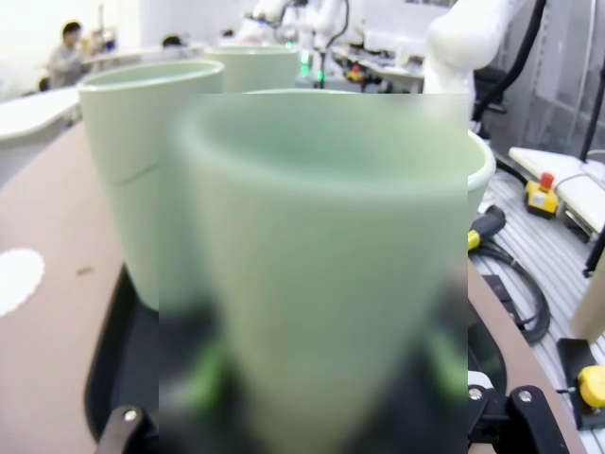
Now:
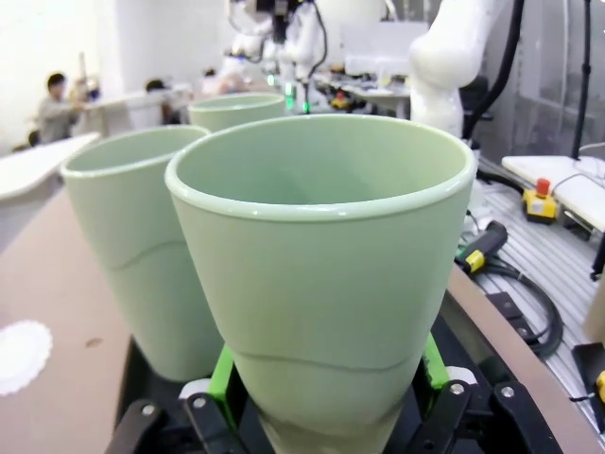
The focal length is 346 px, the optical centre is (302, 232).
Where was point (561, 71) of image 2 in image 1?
[581, 77]
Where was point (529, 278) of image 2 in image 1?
[522, 266]
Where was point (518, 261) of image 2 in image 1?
[513, 248]
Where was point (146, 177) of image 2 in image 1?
[158, 94]
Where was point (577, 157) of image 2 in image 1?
[584, 160]
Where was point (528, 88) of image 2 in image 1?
[546, 88]
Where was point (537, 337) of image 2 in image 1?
[523, 323]
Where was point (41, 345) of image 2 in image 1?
[33, 272]
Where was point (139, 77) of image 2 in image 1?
[157, 32]
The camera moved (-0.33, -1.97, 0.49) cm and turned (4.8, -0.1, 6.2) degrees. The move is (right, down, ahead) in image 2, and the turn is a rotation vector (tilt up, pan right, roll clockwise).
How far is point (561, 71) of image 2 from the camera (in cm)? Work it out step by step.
In image 1: (581, 77)
Lens distortion: too large to triangulate
Estimated depth ~ 203.5 cm
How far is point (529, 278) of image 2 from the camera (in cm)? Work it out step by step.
In image 1: (522, 266)
Lens distortion: too large to triangulate
Estimated depth ~ 52.6 cm
